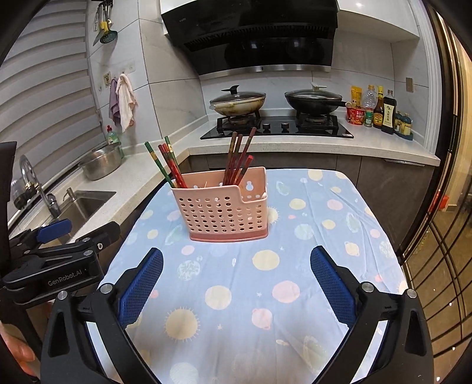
1. Edge to edge, how wide is the pink perforated utensil holder?
(1) 31 centimetres (2) 18 centimetres
(2) 18 centimetres
2. Tell me the distance from the viewpoint to the chopstick at <148, 146>.
(1) 51 centimetres (2) 90 centimetres (3) 29 centimetres
(3) 29 centimetres
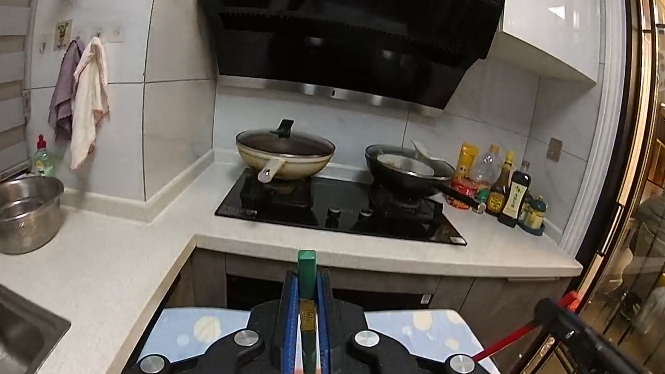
3. Edge to edge, how wide is the steel pot at <287, 154>?
(1) 17 centimetres (2) 11 centimetres
(1) 17 centimetres
4. Tell me the distance from the viewpoint to the steel pot at <287, 154>.
(1) 87 centimetres (2) 48 centimetres
(1) 87 centimetres
